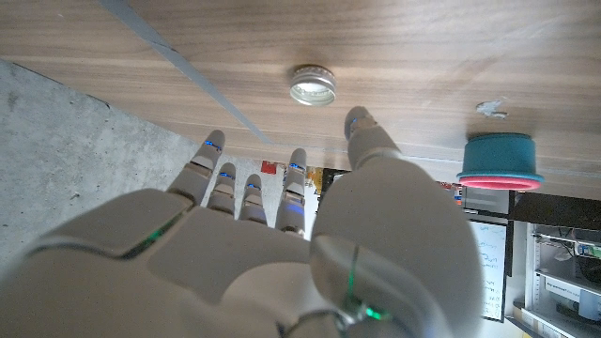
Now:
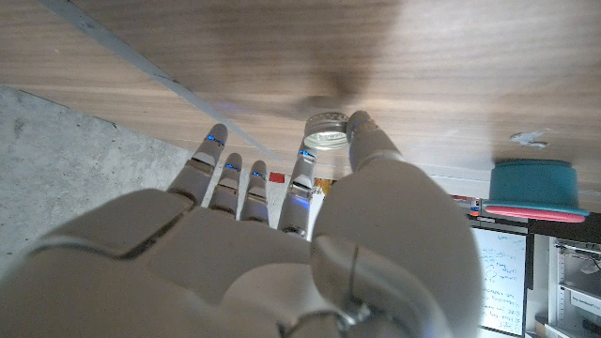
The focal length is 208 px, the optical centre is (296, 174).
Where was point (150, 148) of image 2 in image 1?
[143, 131]
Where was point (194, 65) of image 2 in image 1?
[193, 31]
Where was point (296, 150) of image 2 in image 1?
[287, 132]
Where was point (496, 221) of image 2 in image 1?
[479, 212]
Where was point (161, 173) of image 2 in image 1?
[153, 156]
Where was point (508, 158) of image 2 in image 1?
[477, 132]
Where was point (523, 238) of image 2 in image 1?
[503, 228]
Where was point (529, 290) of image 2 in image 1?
[508, 277]
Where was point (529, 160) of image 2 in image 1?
[495, 133]
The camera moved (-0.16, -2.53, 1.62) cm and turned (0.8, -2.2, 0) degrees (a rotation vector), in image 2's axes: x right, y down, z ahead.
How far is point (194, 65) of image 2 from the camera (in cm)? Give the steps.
Match in image 1: (193, 31)
Lens distortion: small, but non-square pixels can throw off triangulation
Estimated depth ≈ 13.1 cm
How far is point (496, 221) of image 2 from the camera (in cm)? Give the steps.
Match in image 1: (479, 212)
Lens distortion: small
With the camera's turn undone = (479, 212) rotated by (-0.8, 2.2, 0) degrees = (494, 216)
Parallax in y = 216 - 221 = -5 px, too small to triangulate
Estimated depth ≈ 177.0 cm
